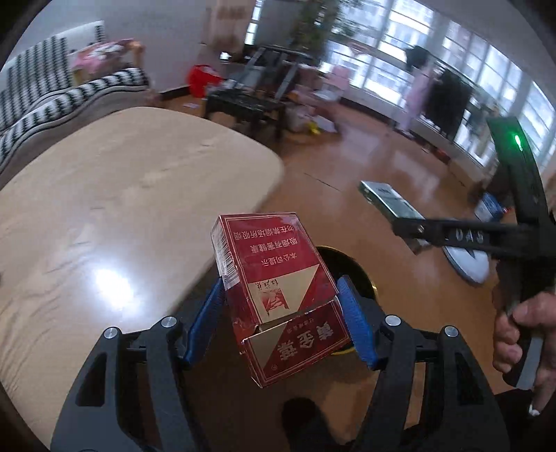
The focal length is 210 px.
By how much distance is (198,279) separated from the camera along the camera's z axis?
6.77 inches

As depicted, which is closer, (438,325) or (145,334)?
(145,334)

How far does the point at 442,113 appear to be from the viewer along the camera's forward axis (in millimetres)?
1595

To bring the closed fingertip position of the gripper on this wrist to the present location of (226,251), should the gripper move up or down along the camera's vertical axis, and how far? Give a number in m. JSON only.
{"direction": "up", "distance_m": 0.021}

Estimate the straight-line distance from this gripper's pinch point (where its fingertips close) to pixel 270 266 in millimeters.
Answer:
25

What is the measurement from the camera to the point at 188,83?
1677mm

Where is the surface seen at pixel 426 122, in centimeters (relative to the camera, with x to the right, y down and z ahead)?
(200.5, -138.8, 213.4)

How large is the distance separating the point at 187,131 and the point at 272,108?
83.9cm

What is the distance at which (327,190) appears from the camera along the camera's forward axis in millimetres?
1070

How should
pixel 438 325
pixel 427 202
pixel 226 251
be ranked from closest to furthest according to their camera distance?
pixel 226 251 < pixel 438 325 < pixel 427 202

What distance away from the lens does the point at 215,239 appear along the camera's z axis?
4.74 inches

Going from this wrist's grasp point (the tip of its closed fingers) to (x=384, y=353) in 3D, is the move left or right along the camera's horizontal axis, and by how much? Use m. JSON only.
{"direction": "right", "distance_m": 0.038}

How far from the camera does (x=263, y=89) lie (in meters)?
1.138

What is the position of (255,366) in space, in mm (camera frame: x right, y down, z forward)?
(-11, 65, 81)

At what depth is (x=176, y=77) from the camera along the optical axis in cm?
151.6

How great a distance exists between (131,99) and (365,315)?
1.161 metres

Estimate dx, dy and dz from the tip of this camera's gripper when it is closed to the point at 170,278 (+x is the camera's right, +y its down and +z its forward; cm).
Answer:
(-9.4, 1.2, 3.4)

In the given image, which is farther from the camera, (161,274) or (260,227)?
(161,274)

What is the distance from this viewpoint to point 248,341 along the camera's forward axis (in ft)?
0.273

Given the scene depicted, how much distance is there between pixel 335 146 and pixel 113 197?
1.524 m

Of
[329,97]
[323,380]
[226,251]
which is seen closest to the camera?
[226,251]

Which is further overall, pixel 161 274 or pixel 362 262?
pixel 362 262

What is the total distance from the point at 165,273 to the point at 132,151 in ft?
0.796

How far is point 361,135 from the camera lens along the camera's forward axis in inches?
73.25

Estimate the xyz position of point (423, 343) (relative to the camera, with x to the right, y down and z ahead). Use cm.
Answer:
(5.8, 4.8, 6.1)

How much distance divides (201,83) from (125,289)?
2.218 m

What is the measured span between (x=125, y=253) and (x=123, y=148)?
0.226m
